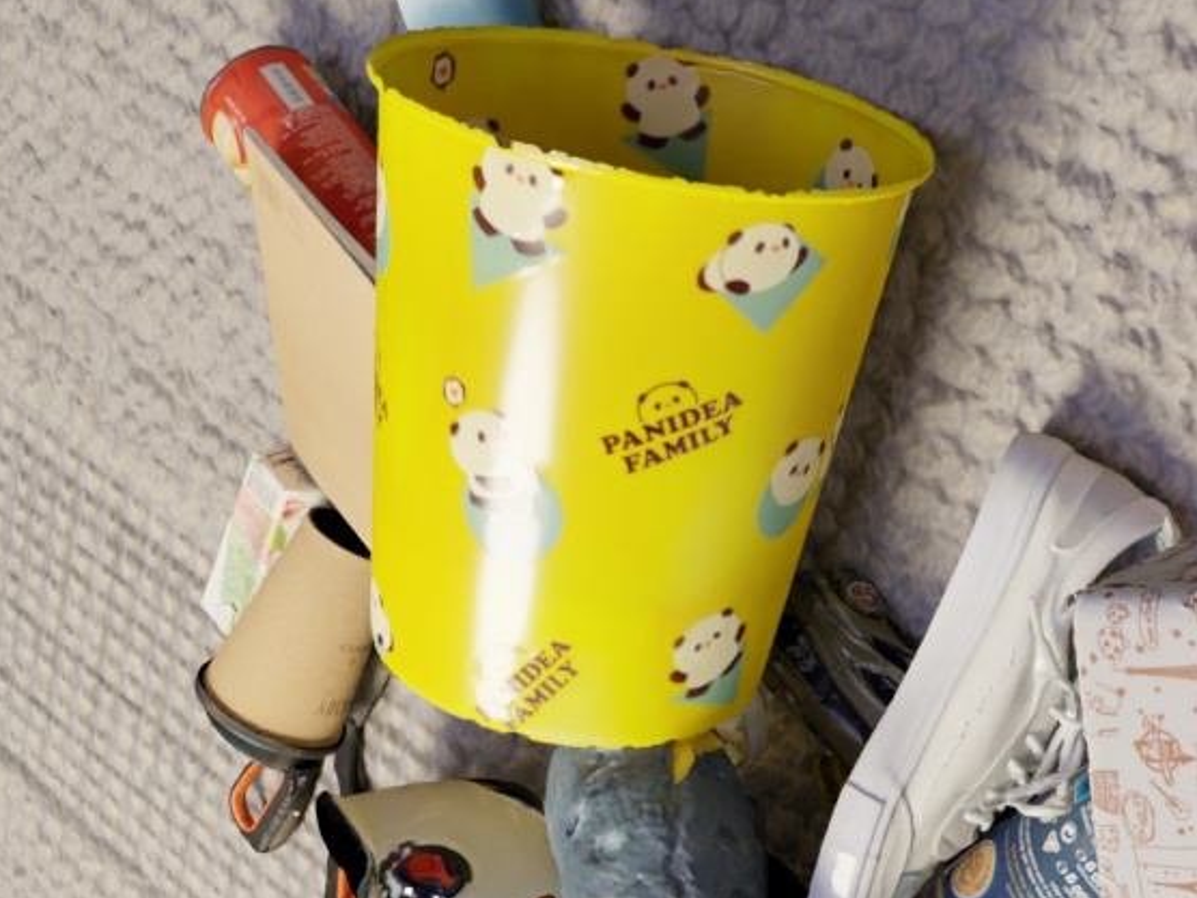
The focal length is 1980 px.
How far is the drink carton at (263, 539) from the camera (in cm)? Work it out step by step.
Edge pixels: (301, 466), (201, 604)
True size across the view ≈ 10.0 cm
Size in pixels = √((301 - 201)² + (604 - 466)²) = 170 px
Depth = focal length × true size / size in pixels = 1980 × 10.0 / 170 = 116.5 cm
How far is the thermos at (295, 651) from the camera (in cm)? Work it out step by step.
Edge pixels: (367, 549), (233, 746)
True size across the view ≈ 13.6 cm
Size in pixels = √((367 - 233)² + (746 - 549)²) = 238 px
Depth = focal length × true size / size in pixels = 1980 × 13.6 / 238 = 113.1 cm
